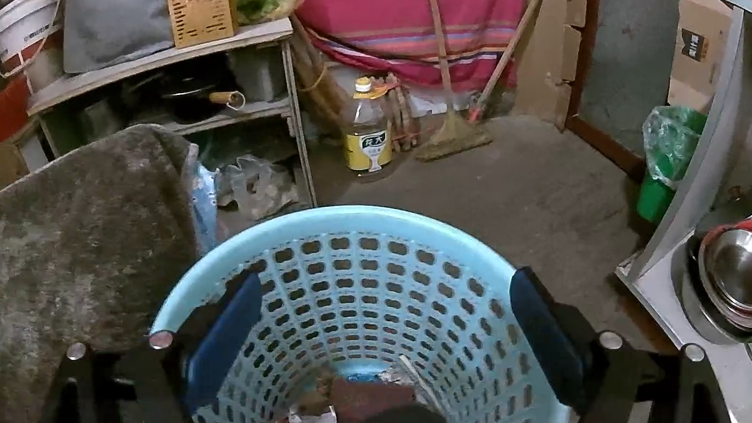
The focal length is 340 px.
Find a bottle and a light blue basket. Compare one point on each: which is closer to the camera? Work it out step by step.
Bottle: pixel (362, 118), depth ≈ 104.1 cm
Light blue basket: pixel (362, 286), depth ≈ 29.3 cm
Compare the depths: 29.3 < 104.1
Answer: light blue basket
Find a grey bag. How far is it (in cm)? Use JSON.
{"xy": [125, 9], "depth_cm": 56.5}
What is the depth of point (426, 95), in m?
1.325
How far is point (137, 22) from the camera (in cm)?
59.5
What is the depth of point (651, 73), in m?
0.911
